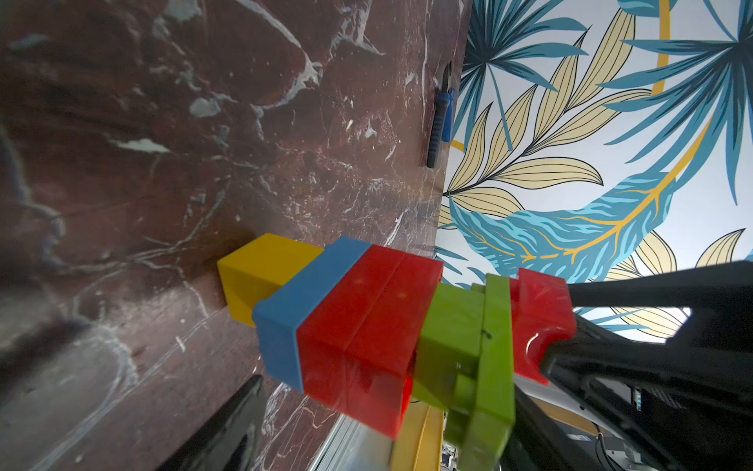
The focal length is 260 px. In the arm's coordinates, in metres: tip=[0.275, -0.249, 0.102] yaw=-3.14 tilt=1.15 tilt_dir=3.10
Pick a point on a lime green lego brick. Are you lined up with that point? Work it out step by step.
Lime green lego brick: pixel (448, 347)
Going straight down, the gripper lands at: (376, 383)
Offset right in the image ≈ 0.008 m
Offset up in the image ≈ 0.020 m
Image right, in the arm's axes = (cos(yaw), sin(yaw)) = (cos(-3.14), sin(-3.14)) = (-1.000, -0.002)
Image up, in the arm's axes = (-sin(yaw), cos(yaw)) = (0.002, -1.000)
Move = offset right * image right + offset up * image up = 0.008 * (-1.000, -0.002) + 0.020 * (0.002, -1.000) = (-0.008, -0.020) m
New position = tip + move = (0.275, -0.249) + (-0.008, -0.020) = (0.267, -0.269) m
Distance to move = sqrt((-0.008)^2 + (-0.020)^2) = 0.022 m
Lined up (within 0.02 m)? 0.022 >= 0.02, so no
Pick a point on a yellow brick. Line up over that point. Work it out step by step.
Yellow brick: pixel (262, 265)
Going straight down, the gripper lands at: (376, 383)
Offset right in the image ≈ 0.017 m, ignoring height (the point only appears left of the landing spot because of the viewpoint)
Offset up in the image ≈ 0.020 m
Image right, in the arm's axes = (cos(yaw), sin(yaw)) = (cos(-3.14), sin(-3.14)) = (-1.000, -0.002)
Image up, in the arm's axes = (-sin(yaw), cos(yaw)) = (0.002, -1.000)
Move = offset right * image right + offset up * image up = 0.017 * (-1.000, -0.002) + 0.020 * (0.002, -1.000) = (-0.017, -0.020) m
New position = tip + move = (0.275, -0.249) + (-0.017, -0.020) = (0.258, -0.269) m
Distance to move = sqrt((-0.017)^2 + (-0.020)^2) = 0.026 m
Lined up to begin with (within 0.02 m)? 0.026 >= 0.02, so no
